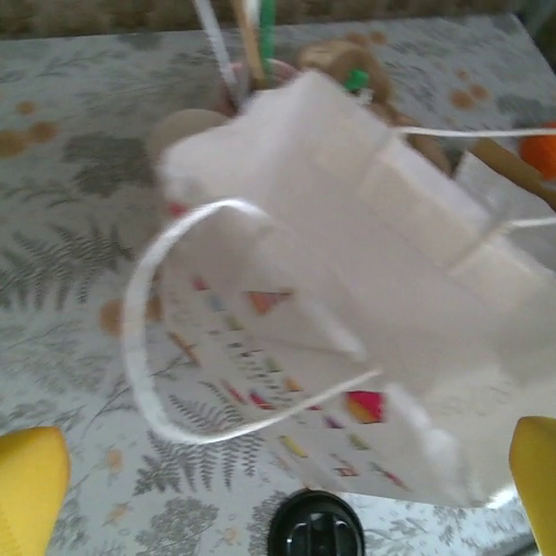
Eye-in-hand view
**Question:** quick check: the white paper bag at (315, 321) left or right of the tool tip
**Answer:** From what I can see, right.

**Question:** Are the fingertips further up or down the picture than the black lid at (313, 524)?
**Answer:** In the picture, the fingertips appear further up.

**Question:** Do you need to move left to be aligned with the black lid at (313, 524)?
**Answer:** Nope.

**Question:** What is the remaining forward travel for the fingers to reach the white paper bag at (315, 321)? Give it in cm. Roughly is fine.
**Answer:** Approximately 10 cm.

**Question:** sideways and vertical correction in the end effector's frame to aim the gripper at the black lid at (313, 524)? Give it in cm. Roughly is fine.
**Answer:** Aligning the claw with the black lid at (313, 524) in the gripper's frame takes 3 cm to the right and 30 cm down.

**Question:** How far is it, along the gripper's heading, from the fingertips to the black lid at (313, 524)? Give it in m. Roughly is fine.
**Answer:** Still 0.19 m.

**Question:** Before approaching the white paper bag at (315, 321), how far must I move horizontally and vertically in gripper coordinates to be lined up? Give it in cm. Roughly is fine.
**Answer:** Move 1 cm to the right and 3 cm down.

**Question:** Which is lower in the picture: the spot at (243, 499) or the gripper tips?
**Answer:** The spot at (243, 499) is lower in the picture.

